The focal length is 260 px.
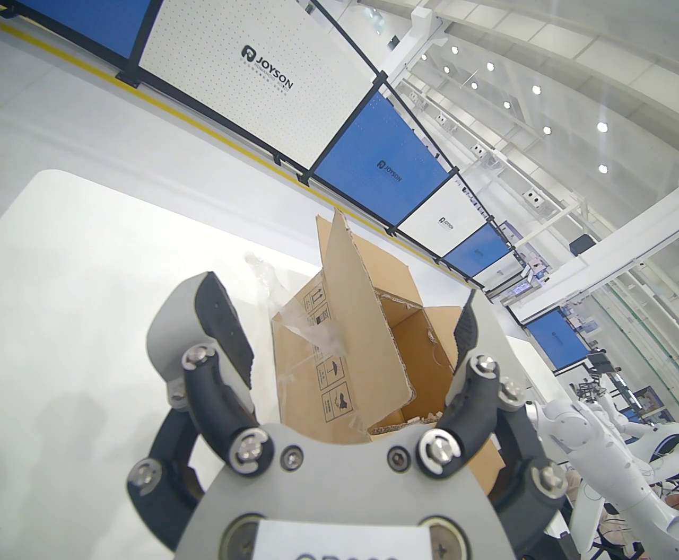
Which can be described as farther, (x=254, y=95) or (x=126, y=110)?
(x=254, y=95)

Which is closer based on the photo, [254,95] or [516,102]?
[254,95]

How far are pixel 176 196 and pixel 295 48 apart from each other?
4.590ft

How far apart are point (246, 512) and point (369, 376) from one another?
0.688ft

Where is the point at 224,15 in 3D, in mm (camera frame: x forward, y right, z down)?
(1501, -788, -1713)

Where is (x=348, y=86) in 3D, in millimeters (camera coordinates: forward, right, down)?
(2014, 15, -1586)

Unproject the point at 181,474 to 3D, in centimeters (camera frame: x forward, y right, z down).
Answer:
(6.8, -4.7, 5.6)

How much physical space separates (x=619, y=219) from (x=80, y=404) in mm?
7408

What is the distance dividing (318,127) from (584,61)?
4.878 meters

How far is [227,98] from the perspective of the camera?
1862mm

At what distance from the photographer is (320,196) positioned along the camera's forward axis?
2.632m

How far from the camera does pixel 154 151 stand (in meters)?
1.393

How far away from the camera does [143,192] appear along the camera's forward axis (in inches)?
46.93

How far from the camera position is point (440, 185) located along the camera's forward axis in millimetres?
3067

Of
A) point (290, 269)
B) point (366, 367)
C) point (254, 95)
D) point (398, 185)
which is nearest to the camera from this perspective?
point (366, 367)

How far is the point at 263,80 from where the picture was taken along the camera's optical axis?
1.839 metres

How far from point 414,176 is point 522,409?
10.271 ft

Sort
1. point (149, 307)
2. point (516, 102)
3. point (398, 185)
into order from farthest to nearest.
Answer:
point (516, 102) > point (398, 185) > point (149, 307)

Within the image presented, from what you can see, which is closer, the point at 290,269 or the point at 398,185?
the point at 290,269

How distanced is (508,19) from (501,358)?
7220 millimetres

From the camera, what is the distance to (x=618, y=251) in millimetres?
4240

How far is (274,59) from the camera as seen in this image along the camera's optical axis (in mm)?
1759

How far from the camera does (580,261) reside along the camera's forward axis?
4660 mm
